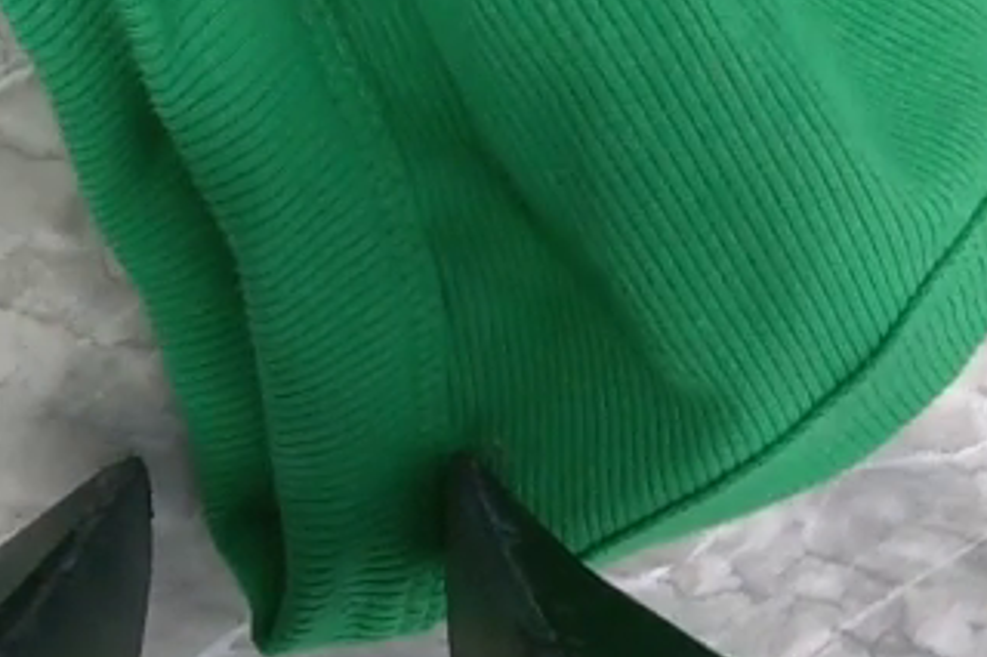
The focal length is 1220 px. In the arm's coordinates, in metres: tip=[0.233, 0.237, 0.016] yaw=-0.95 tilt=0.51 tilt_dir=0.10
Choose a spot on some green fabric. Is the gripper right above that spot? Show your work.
Green fabric: at (590, 35)
Where the gripper would land: (292, 489)
Gap right in the image ≈ 0.029 m
Gap up in the image ≈ 0.056 m
Image right, in the arm's axes = (cos(yaw), sin(yaw)) = (cos(-0.95), sin(-0.95)) = (0.582, -0.813)
Image up, in the arm's axes = (-sin(yaw), cos(yaw)) = (0.813, 0.582)
Move = gap right * image right + gap up * image up = 0.029 * (0.582, -0.813) + 0.056 * (0.813, 0.582) = (0.062, 0.009) m
Goal = tip + move = (0.233, 0.237) + (0.062, 0.009) = (0.295, 0.246) m
Length of the move = sqrt(0.062^2 + 0.009^2) = 0.063 m
Lined up (within 0.02 m)? 0.063 >= 0.02, so no
